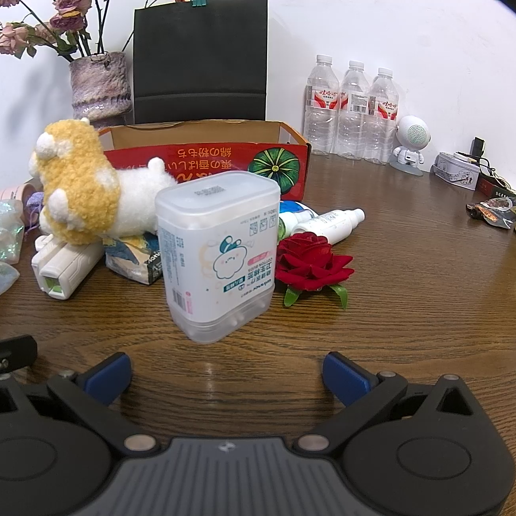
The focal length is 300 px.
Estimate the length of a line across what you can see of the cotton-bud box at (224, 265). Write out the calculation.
True size ≈ 9.0 cm
Edges: (214, 175), (232, 330)
Size in pixels = √((232 - 214)² + (330 - 175)²) = 156 px
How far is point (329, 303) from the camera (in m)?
0.197
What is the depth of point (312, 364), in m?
0.157
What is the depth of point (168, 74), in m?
0.430
